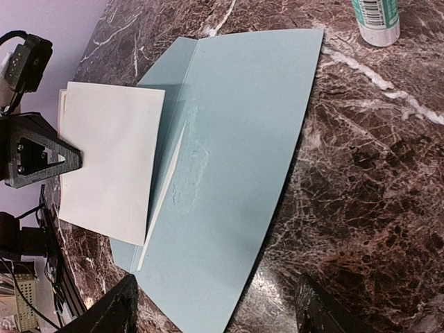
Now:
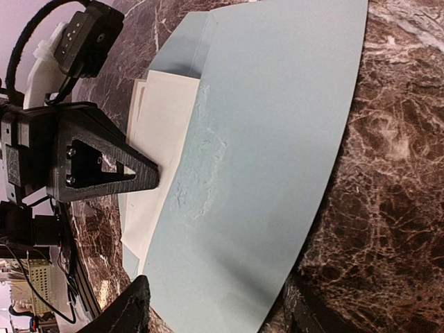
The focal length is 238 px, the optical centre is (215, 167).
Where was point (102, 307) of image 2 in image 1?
[88, 308]
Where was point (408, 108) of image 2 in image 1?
[320, 111]
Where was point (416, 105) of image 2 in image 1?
[326, 107]
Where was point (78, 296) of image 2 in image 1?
[64, 303]
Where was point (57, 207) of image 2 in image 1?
[43, 220]
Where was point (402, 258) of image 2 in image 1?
[322, 222]
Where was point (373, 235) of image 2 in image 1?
[298, 206]
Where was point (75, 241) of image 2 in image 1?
[61, 250]
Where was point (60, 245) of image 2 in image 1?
[47, 256]
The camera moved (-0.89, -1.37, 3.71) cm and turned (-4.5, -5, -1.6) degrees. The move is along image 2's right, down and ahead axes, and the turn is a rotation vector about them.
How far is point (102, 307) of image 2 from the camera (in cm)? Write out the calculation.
In image 1: (88, 308)
Lens distortion: too large to triangulate
Estimated depth ≈ 25.1 cm
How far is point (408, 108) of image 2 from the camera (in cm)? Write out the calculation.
In image 1: (320, 111)
Lens distortion: too large to triangulate
Estimated depth ≈ 6.8 cm
